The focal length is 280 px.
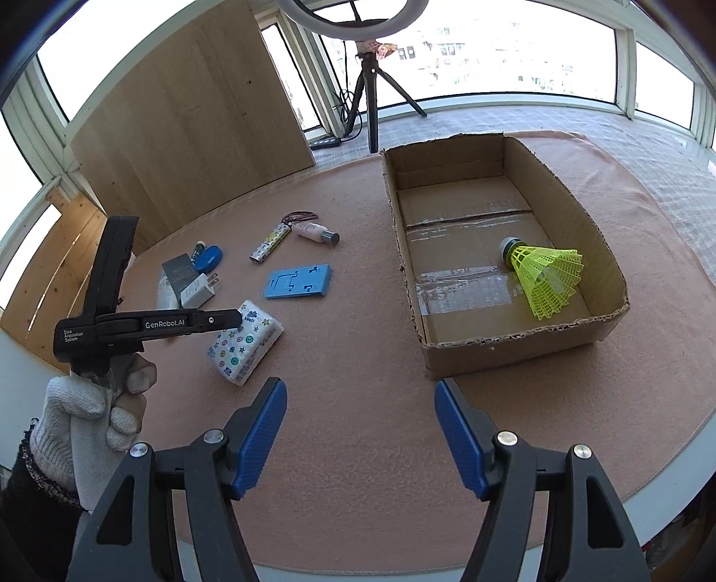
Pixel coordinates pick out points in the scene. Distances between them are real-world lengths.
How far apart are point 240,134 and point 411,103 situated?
1.134ft

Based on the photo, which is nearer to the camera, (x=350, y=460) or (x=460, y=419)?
(x=460, y=419)

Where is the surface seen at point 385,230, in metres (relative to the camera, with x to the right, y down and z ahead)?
(0.030, -0.093, 0.309)

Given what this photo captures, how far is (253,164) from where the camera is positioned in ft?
1.47

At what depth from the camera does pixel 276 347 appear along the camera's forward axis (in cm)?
26.6

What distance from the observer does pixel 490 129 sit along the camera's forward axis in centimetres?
39.4

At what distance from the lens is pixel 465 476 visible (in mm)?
70

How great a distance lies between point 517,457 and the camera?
0.199 ft

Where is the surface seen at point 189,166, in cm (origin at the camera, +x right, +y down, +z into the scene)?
(-34.8, -29.4, 42.8)

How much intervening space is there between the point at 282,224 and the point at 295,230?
37mm

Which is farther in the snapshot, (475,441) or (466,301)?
(466,301)

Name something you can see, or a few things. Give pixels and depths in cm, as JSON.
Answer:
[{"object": "tripod", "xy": [372, 89], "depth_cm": 36.6}, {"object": "single yellow shuttlecock", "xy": [543, 272], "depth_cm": 17.1}]

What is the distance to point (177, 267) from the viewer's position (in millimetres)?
378

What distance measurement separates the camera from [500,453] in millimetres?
65

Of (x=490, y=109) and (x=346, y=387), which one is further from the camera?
(x=490, y=109)

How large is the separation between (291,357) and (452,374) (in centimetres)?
14.7

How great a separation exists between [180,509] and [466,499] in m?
0.28

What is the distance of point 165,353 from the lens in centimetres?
31.7
